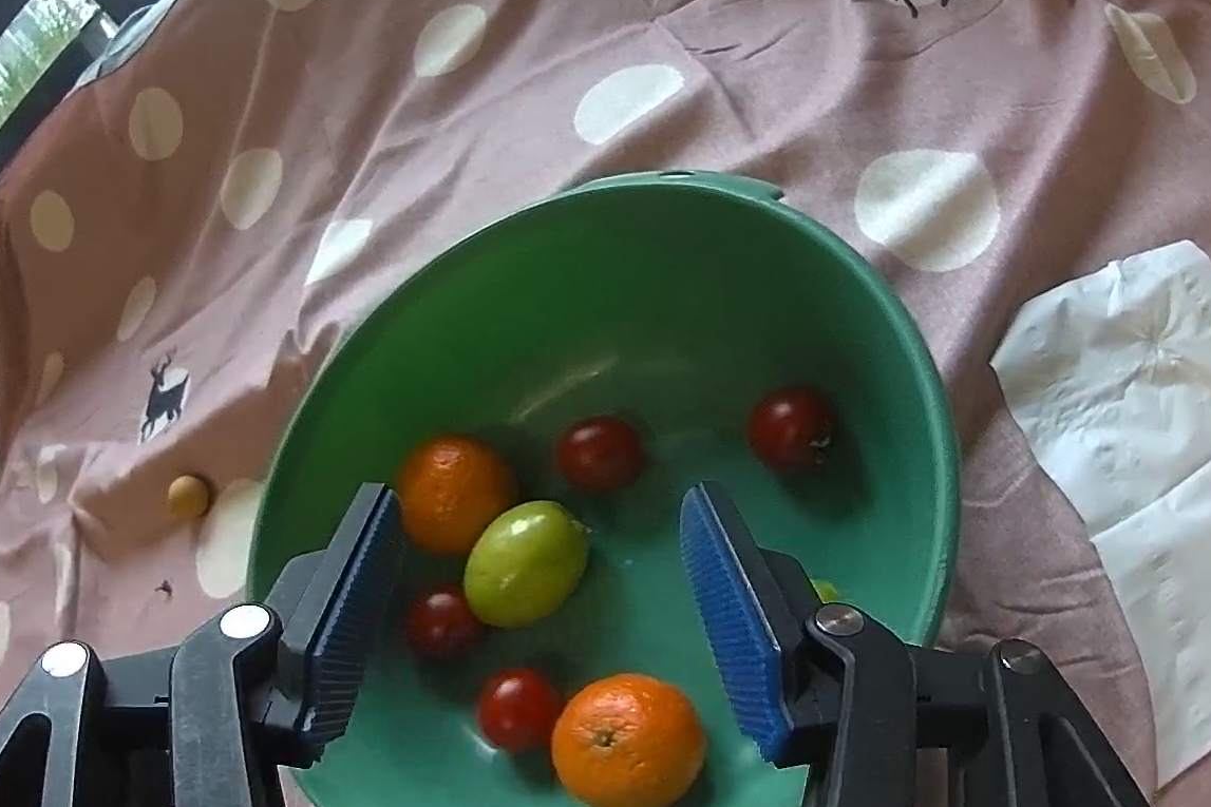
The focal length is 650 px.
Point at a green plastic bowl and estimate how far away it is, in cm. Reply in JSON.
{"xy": [676, 296], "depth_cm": 21.0}
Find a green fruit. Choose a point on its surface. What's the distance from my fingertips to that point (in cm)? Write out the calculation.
Where the fingertips would meet: at (553, 507), depth ≈ 12.9 cm
Green fruit: at (524, 569), depth ≈ 19.0 cm
Ahead = object depth − fingertip depth = 19.0 − 12.9 = 6.1 cm
Right of the fingertips ≈ -0.8 cm
Down from the fingertips ≈ 3.7 cm
Distance = √(ahead² + right² + down²) = √(6.1² + (-0.8)² + 3.7²) = 7.2 cm
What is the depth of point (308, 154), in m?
0.460
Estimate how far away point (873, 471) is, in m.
0.172
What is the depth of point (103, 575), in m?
0.342
